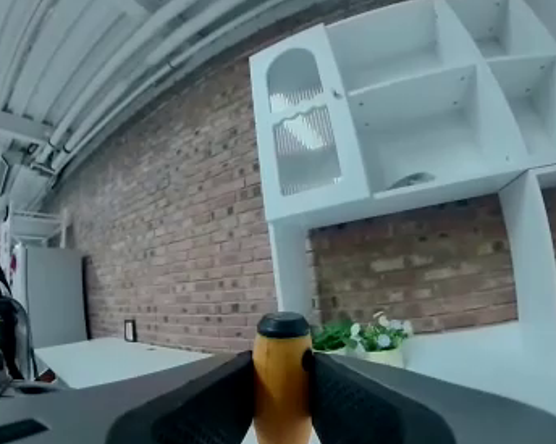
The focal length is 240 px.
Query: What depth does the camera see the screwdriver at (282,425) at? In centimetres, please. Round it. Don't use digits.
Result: nine centimetres
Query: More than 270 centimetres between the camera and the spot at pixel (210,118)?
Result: no
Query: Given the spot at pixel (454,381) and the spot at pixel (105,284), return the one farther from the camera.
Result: the spot at pixel (105,284)
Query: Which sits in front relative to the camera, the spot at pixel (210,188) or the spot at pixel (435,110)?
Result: the spot at pixel (435,110)
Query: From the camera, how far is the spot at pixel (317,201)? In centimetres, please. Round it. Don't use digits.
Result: sixty-four centimetres
